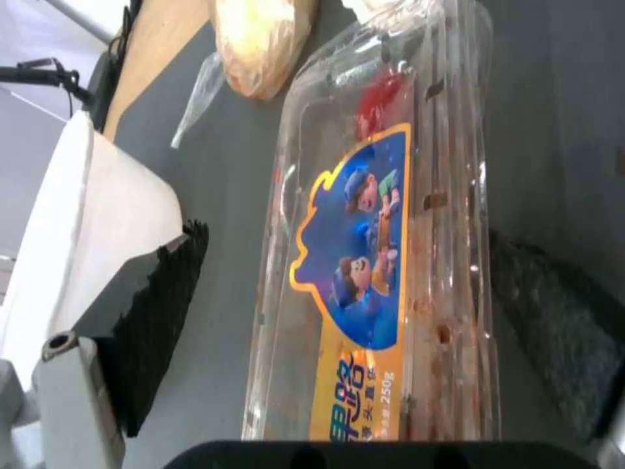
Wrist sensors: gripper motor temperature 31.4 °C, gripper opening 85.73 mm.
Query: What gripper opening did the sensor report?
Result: 85.73 mm
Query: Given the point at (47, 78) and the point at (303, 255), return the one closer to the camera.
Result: point at (303, 255)
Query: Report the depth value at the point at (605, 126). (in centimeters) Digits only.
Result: 11.3
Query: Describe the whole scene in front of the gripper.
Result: A clear plastic container with a blue and orange cartoon label lies on a dark grey surface between two dark gripper pads. Above it is something yellowish in clear plastic wrapping. A white object stands at the left, with a strip of light wood-colored surface near the top.
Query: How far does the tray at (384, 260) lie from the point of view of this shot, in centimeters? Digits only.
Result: 11.7
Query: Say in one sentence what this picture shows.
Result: A gripper is positioned around a clear plastic food container with a cartoon label on a dark grey surface.
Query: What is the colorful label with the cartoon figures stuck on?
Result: The label is on the clear plastic container.
